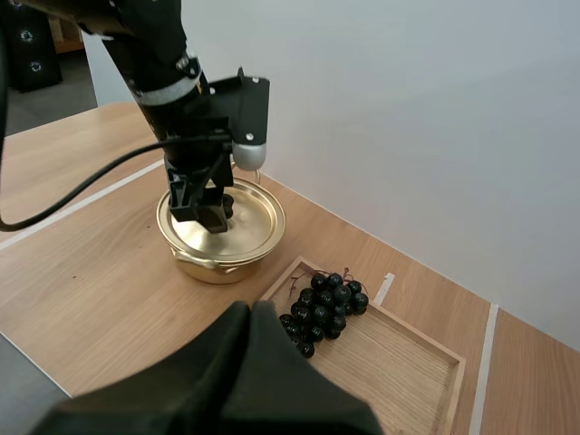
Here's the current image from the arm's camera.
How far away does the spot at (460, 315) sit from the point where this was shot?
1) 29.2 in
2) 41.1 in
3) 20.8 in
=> 3) 20.8 in
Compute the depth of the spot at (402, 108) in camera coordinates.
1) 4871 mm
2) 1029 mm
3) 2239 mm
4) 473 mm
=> 4) 473 mm
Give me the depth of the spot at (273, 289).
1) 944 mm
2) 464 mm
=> 2) 464 mm
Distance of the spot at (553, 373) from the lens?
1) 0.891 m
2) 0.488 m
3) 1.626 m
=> 2) 0.488 m
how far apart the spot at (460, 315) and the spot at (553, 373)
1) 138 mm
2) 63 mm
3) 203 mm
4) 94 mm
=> 1) 138 mm
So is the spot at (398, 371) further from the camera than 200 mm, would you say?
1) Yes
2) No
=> 1) Yes
